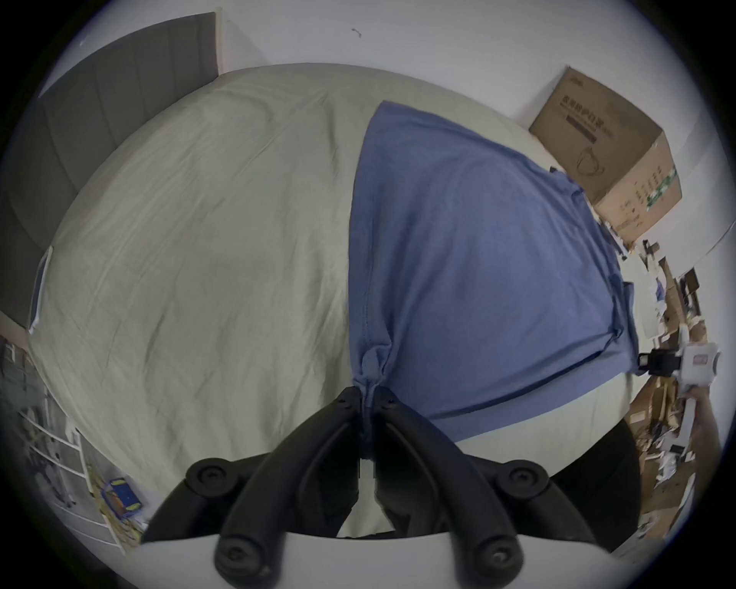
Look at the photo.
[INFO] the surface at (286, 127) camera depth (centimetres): 22.4
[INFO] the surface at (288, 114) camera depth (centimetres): 24.4
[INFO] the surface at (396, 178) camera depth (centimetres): 21.6
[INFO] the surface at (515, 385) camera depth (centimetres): 17.8
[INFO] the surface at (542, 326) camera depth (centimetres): 20.0
